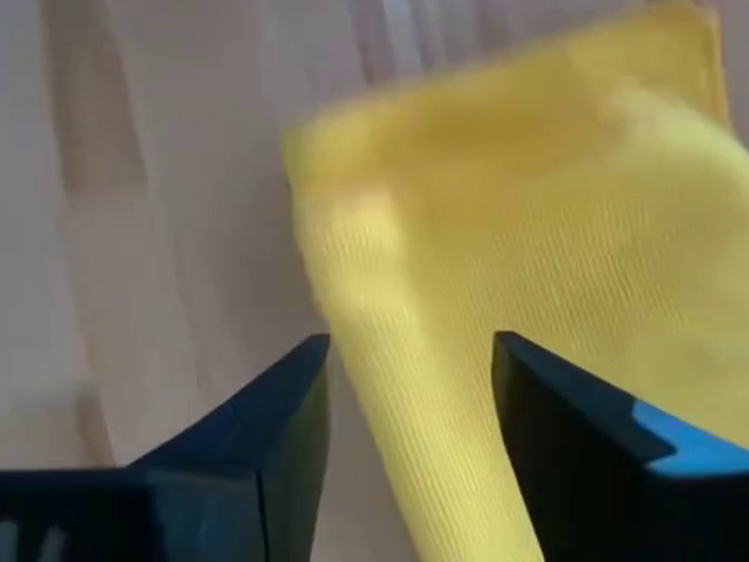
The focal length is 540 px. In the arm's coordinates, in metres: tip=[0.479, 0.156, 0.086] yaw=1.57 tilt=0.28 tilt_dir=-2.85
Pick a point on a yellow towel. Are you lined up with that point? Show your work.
Yellow towel: at (532, 197)
Going straight down, the gripper lands at: (415, 302)
Error right in the picture ≈ 0.038 m
Error up in the picture ≈ 0.035 m
Picture right, in the arm's axes = (cos(yaw), sin(yaw)) = (cos(1.57), sin(1.57)) = (0.001, 1.000)
Picture up, in the arm's axes = (-sin(yaw), cos(yaw)) = (-1.000, 0.001)
Move = error right * picture right + error up * picture up = 0.038 * (0.001, 1.000) + 0.035 * (-1.000, 0.001) = (-0.035, 0.038) m
New position = tip + move = (0.479, 0.156) + (-0.035, 0.038) = (0.444, 0.194) m
Length of the move = sqrt((-0.035)^2 + 0.038^2) = 0.052 m
Lined up (within 0.02 m)? 0.052 >= 0.02, so no
